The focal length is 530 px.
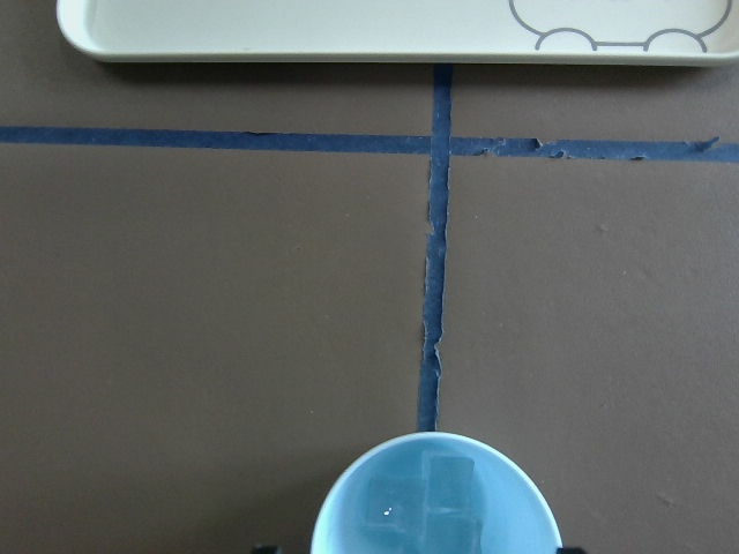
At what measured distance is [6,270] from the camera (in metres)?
0.282

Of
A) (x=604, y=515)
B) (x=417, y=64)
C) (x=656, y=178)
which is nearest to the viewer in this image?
(x=604, y=515)

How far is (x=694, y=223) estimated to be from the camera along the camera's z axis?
25.6cm

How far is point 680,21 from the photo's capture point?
274 millimetres

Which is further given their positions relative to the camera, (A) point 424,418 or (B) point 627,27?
(B) point 627,27

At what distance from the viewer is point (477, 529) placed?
22.8 cm

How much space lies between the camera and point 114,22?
0.301 metres

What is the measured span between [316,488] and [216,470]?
0.049 metres

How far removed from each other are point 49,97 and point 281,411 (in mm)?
219

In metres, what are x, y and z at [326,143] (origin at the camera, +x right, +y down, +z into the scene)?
(-0.023, -0.069, 0.279)

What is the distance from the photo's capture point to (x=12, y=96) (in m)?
0.300

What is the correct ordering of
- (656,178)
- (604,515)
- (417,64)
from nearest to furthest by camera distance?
1. (604,515)
2. (656,178)
3. (417,64)

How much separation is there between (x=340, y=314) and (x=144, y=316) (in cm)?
10.0

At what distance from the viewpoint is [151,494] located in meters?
0.255

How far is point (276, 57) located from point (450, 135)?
0.329 feet

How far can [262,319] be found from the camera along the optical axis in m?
0.266

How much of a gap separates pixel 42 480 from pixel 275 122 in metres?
0.214

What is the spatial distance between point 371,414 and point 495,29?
0.684 feet

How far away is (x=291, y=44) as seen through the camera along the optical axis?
289 millimetres

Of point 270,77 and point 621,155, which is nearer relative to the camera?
point 621,155

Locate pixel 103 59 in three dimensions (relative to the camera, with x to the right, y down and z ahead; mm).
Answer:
(-145, -117, 290)

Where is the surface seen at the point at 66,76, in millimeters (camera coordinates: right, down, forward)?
(-172, -112, 300)
